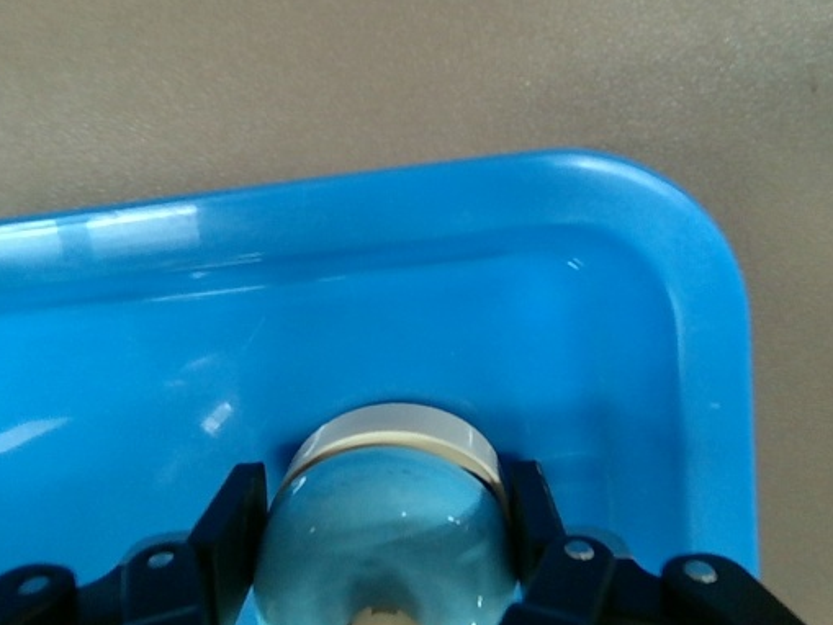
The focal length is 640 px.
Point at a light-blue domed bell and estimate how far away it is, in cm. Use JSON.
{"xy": [383, 519], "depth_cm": 12.8}
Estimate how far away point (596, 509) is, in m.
0.16
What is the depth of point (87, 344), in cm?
16.0
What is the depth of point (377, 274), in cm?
15.3
